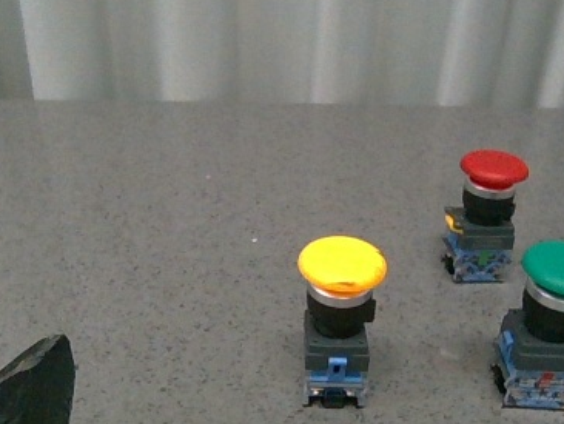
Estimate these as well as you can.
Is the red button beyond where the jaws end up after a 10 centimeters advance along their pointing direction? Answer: yes
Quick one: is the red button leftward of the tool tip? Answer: no
